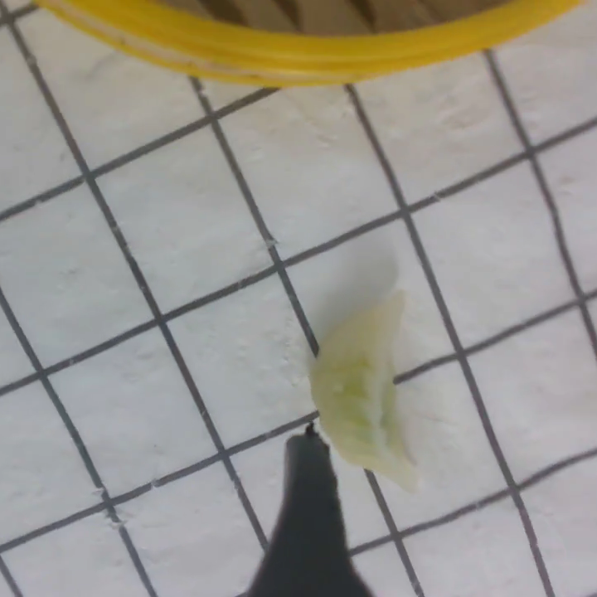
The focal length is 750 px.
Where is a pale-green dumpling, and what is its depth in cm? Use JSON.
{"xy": [354, 390], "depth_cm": 21.6}
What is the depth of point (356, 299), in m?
0.23
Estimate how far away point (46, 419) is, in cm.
23.4
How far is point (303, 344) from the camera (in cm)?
23.2
